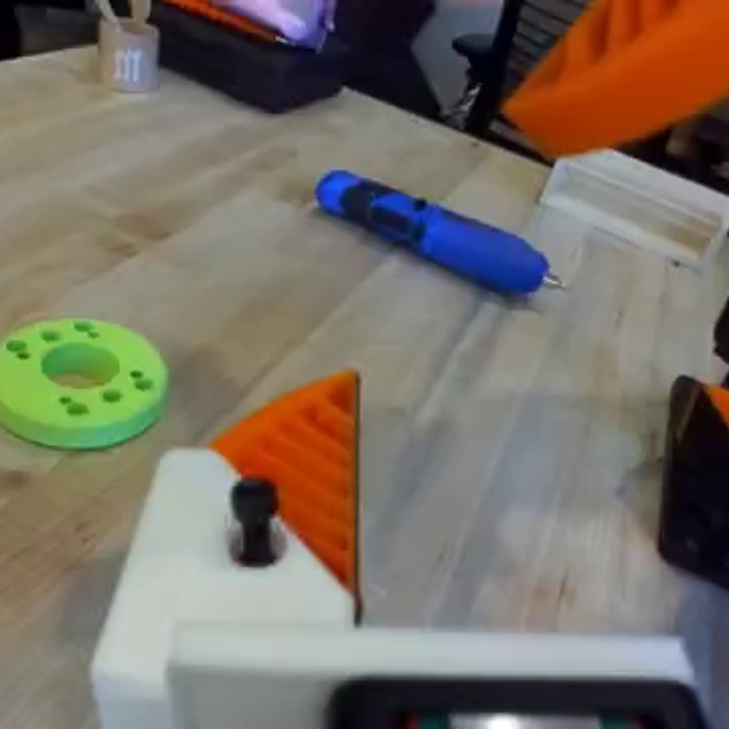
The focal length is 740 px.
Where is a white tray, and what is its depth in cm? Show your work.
Position in the image: (638, 203)
Opposite edges: (552, 170), (722, 238)
Apparent size = √((722 − 552)² + (238 − 170)²) = 183 px
Real size ≈ 18.6 cm
Depth = focal length × real size / apparent size = 740 × 18.6 / 183 = 75.2 cm
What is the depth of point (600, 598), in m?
0.373
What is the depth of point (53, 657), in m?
0.282
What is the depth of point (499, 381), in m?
0.505
